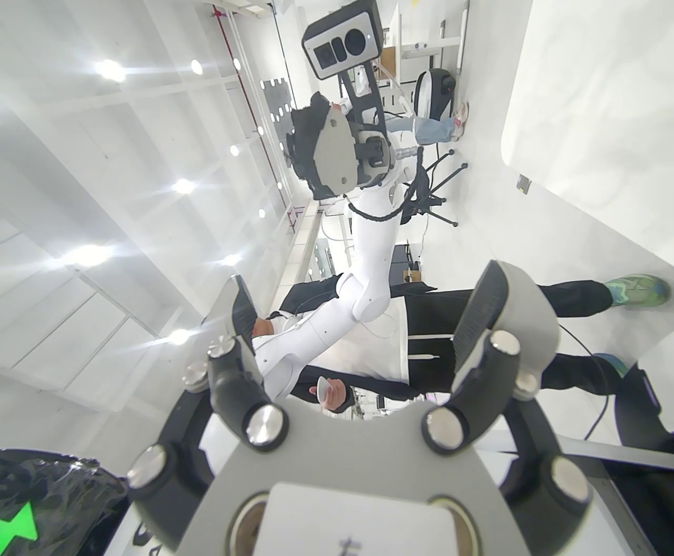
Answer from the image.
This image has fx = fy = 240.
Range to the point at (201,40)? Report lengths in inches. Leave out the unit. 179.1
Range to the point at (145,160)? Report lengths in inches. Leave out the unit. 142.5
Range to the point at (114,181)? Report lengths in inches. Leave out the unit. 128.8
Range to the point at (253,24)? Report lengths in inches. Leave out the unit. 209.6
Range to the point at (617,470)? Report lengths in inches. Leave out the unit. 17.5
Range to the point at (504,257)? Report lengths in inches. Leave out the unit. 69.6
